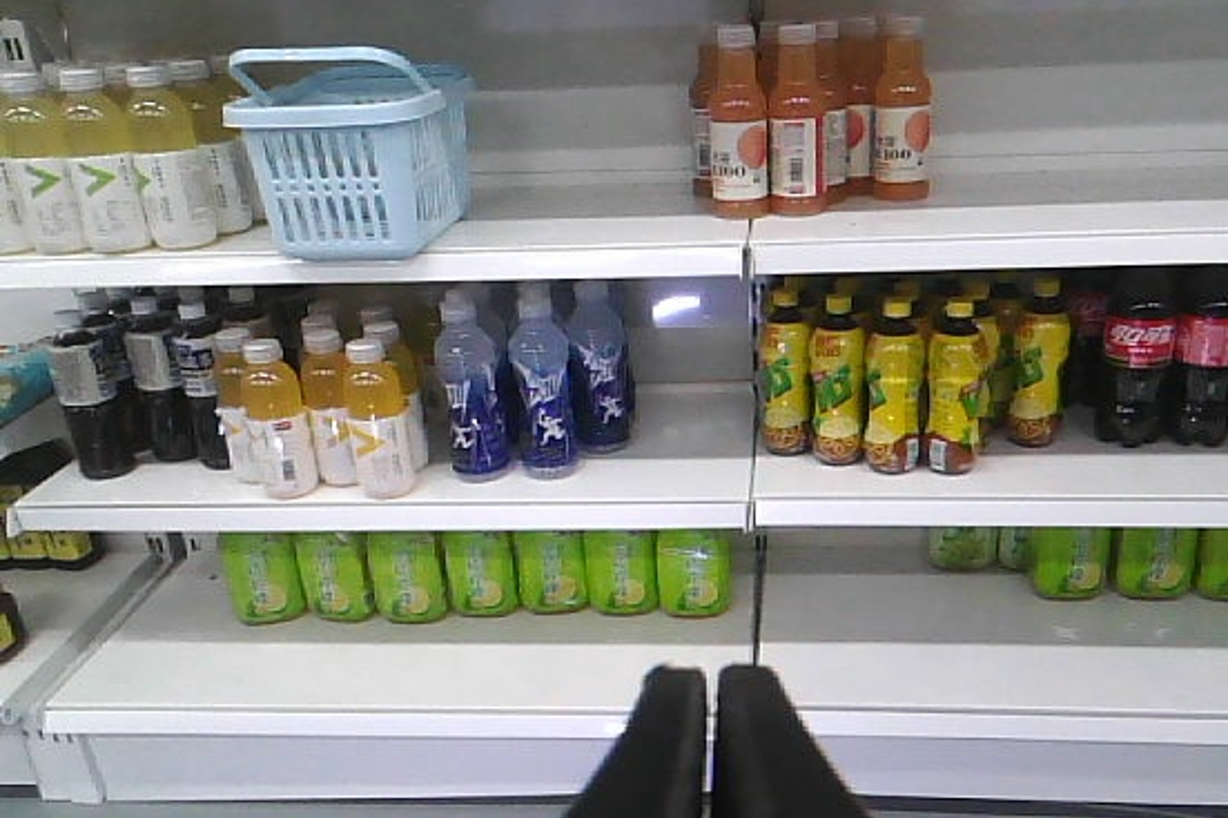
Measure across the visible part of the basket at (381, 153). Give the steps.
Physical size ≈ 23.9 cm
Endpoints: (248, 153), (464, 153)
Size in pixels = 464 − 248 = 216 px
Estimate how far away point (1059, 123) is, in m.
1.388
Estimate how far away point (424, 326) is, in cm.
137.8
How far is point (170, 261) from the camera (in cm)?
117.9
